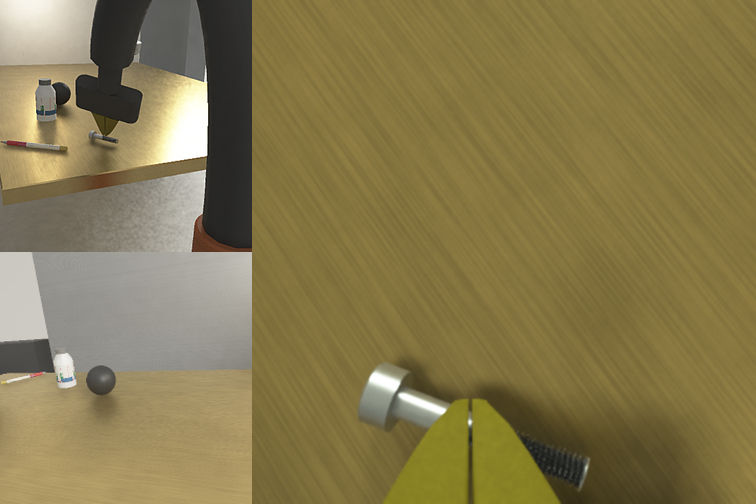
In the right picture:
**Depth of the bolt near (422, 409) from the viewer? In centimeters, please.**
17.1

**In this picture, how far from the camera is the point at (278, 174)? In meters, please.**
0.198

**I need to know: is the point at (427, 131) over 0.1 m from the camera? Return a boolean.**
True

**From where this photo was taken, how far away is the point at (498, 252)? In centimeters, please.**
18.5

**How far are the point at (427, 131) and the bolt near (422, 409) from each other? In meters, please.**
0.088

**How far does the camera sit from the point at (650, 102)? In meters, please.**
0.180

